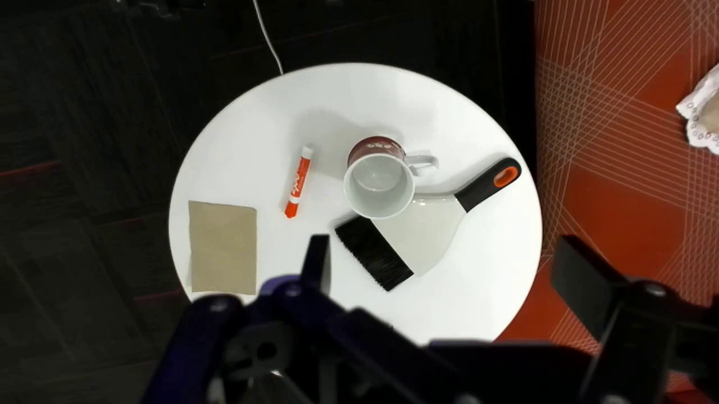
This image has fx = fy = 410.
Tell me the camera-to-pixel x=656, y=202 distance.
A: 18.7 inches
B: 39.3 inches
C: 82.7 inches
B
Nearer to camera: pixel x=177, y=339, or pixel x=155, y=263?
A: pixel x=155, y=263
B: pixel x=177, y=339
B
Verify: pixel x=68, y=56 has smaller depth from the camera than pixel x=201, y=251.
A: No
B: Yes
A
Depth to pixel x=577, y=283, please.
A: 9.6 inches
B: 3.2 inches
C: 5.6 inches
C
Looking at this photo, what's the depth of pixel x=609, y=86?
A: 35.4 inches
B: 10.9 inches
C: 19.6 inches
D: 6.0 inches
A
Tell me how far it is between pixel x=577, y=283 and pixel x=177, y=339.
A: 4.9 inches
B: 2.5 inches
A
